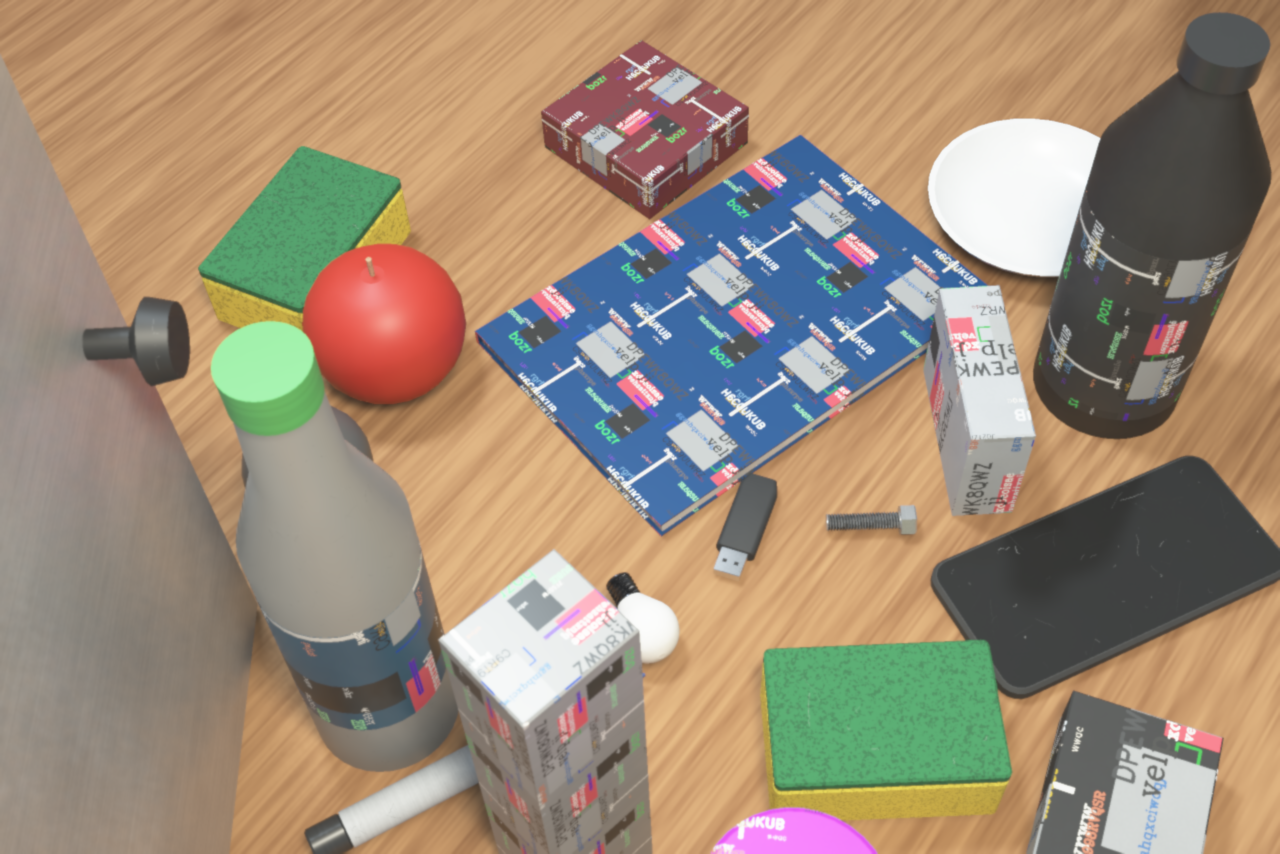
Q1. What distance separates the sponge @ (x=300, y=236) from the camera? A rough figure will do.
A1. About 75 cm.

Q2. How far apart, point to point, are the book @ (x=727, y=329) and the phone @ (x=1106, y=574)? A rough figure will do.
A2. Roughly 21 cm in a straight line.

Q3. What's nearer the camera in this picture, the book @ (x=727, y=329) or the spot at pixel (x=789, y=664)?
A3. The spot at pixel (x=789, y=664) is closer to the camera.

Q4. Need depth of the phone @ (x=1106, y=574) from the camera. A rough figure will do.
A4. 66 cm, roughly.

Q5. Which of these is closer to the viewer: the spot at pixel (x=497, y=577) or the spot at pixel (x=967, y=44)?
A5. It looks like the spot at pixel (x=497, y=577) is nearer.

